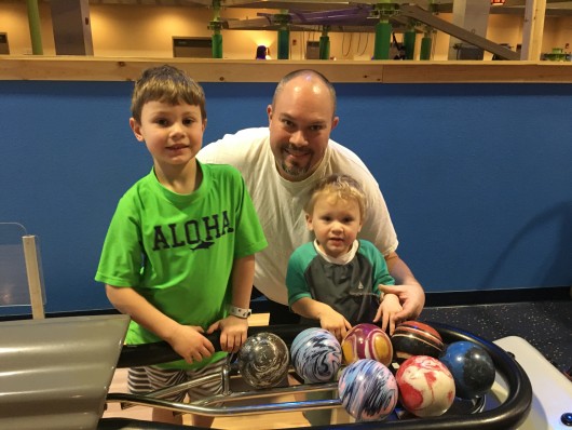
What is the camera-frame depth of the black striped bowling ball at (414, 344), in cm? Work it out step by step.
Edge pixels: (391, 342), (443, 342)
Physical span across the view ≈ 11.0 cm
Span in pixels = 443 − 391 = 52 px
Focal length ≈ 500 px
Distance from the camera = focal length × physical span ÷ span in pixels = 500 × 11.0 ÷ 52 = 105.8 cm
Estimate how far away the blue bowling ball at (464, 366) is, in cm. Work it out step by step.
Edge pixels: (457, 341), (482, 396)
Physical span across the view ≈ 11.9 cm
Span in pixels = √((482 − 457)² + (396 − 341)²) = 60 px
Distance from the camera = focal length × physical span ÷ span in pixels = 500 × 11.9 ÷ 60 = 99.2 cm
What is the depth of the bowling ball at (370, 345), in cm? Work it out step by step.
Edge pixels: (341, 345), (392, 345)
Physical span across the view ≈ 10.7 cm
Span in pixels = 392 − 341 = 51 px
Distance from the camera = focal length × physical span ÷ span in pixels = 500 × 10.7 ÷ 51 = 104.9 cm
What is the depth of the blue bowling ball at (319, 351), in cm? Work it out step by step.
Edge pixels: (316, 327), (316, 383)
Physical span across the view ≈ 11.5 cm
Span in pixels = 383 − 327 = 56 px
Distance from the camera = focal length × physical span ÷ span in pixels = 500 × 11.5 ÷ 56 = 102.7 cm
